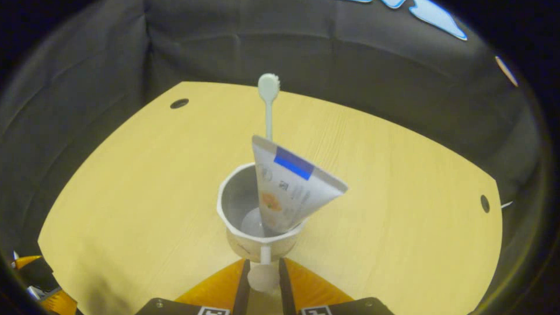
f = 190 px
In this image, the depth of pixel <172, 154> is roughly 315 millimeters.
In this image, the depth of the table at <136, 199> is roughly 242 millimeters.
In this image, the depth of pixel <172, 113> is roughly 412 millimeters.
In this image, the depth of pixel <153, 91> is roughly 766 millimeters.
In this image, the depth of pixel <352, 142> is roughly 349 millimeters.
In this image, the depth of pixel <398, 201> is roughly 258 millimeters.
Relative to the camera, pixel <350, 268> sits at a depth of 189 millimeters.
